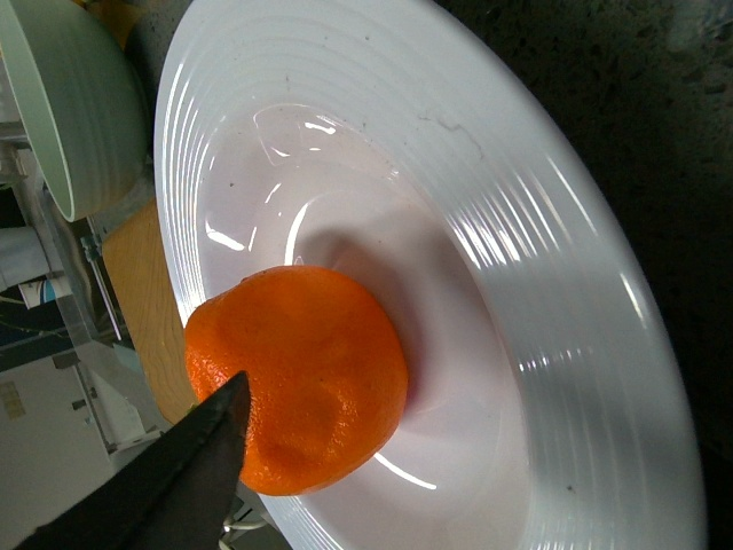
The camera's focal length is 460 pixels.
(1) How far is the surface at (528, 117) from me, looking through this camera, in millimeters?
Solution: 63 millimeters
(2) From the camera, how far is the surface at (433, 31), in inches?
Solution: 2.7 inches
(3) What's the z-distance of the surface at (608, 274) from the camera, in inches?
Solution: 2.4 inches
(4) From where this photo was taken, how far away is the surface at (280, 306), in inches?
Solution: 5.2 inches
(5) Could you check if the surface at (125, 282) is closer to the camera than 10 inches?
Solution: No
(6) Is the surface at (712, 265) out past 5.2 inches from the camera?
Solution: No
